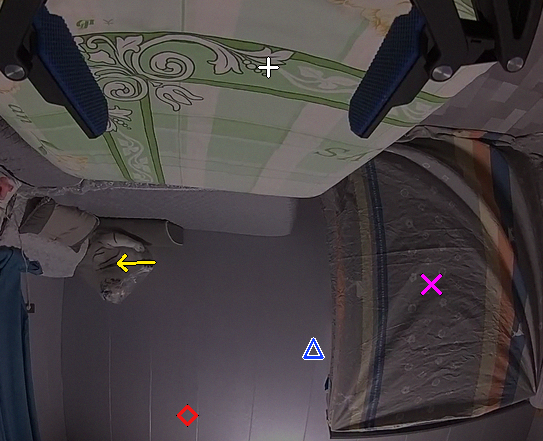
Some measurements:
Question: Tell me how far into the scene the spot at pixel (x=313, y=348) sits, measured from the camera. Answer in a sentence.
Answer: It's roughly 6.1 ft from the lens.

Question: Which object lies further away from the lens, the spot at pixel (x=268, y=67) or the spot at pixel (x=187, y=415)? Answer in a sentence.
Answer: The farther one is the spot at pixel (x=187, y=415).

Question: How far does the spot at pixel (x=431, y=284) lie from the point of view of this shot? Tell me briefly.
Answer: 4.5 ft or so.

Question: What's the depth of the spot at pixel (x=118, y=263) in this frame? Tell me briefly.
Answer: Somewhere near 6.2 ft.

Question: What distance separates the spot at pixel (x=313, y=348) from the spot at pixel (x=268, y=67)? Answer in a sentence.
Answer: I get 6.2 ft.

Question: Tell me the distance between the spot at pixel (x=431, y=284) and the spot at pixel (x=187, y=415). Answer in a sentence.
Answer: I get 6.1 ft.

